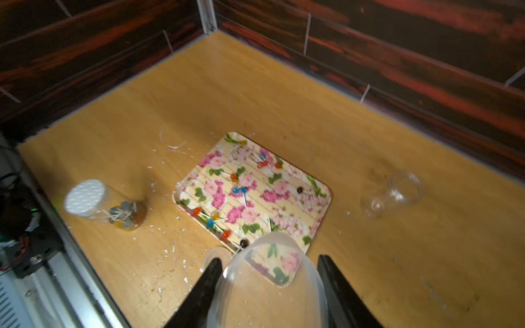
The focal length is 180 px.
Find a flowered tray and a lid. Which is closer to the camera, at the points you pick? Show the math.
Flowered tray: pixel (285, 204), depth ≈ 39.9 cm
Lid: pixel (84, 196), depth ≈ 28.4 cm
Depths: 28.4 < 39.9
Answer: lid
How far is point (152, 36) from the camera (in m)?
0.652
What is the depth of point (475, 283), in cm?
33.4
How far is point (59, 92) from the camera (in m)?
0.541
